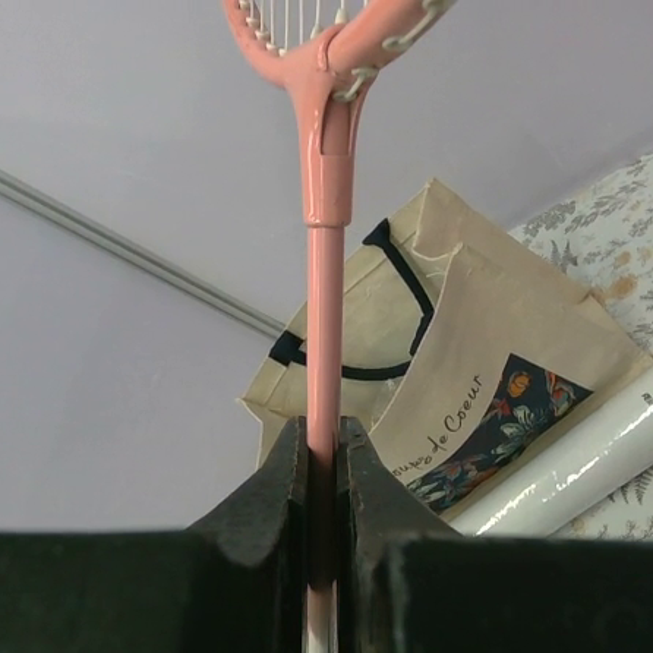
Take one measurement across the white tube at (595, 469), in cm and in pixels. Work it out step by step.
Actual size ≈ 6.2 cm
Opposite edges: (569, 432), (611, 492)
Apparent size = √((611 - 569)² + (492 - 432)²) = 73 px
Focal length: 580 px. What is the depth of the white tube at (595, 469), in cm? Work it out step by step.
Depth = focal length × actual size / apparent size = 580 × 6.2 / 73 = 49.3 cm
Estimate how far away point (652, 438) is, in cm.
46.4
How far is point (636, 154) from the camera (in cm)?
68.1
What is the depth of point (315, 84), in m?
0.094
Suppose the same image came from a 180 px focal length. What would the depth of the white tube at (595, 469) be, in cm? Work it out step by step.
Depth = focal length × actual size / apparent size = 180 × 6.2 / 73 = 15.3 cm
